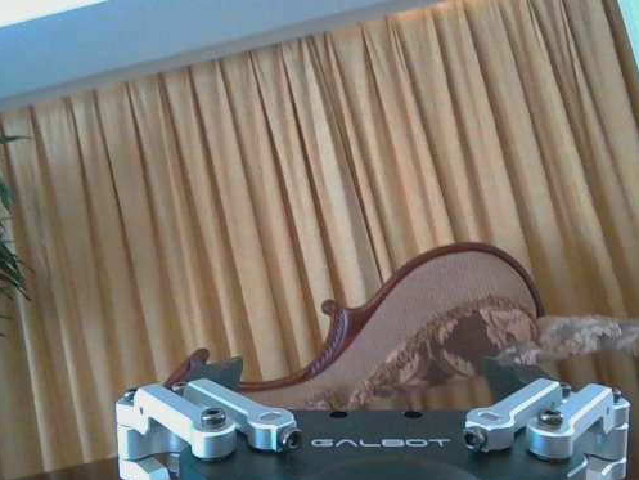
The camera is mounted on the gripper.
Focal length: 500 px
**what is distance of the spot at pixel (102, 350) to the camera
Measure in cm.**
262.3 cm

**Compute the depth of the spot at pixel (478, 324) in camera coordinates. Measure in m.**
1.669 m

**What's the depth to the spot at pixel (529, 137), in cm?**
253.9 cm

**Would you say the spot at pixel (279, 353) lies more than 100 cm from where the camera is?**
yes

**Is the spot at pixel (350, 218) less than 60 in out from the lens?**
no

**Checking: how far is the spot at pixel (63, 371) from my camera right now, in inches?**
102.9 in

